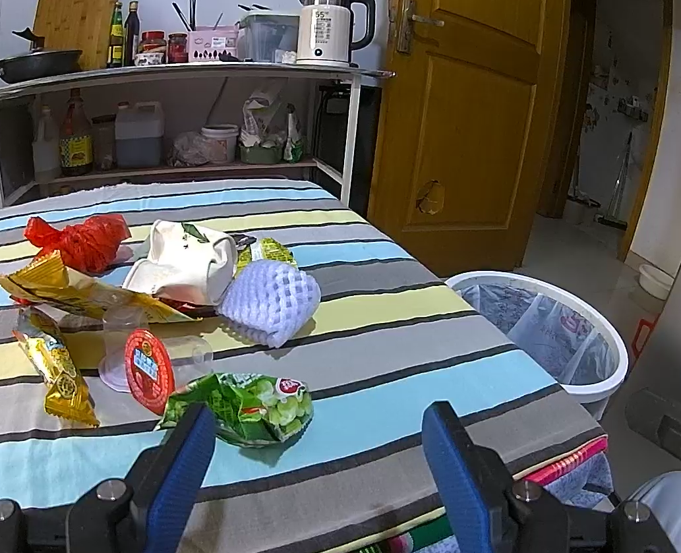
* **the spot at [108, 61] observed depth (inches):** 40.3
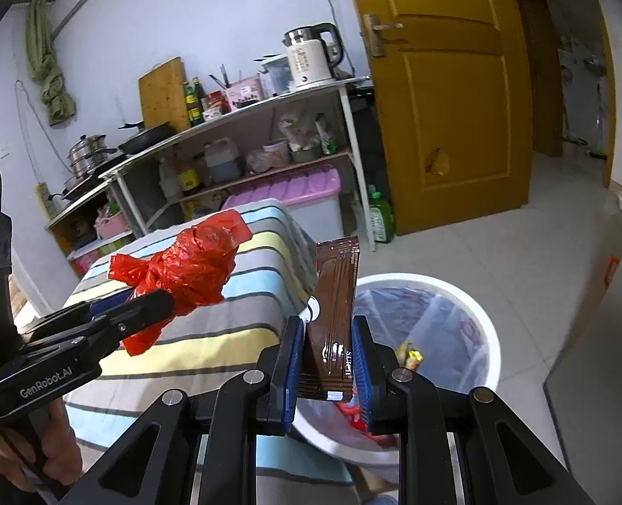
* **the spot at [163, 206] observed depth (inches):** 49.8
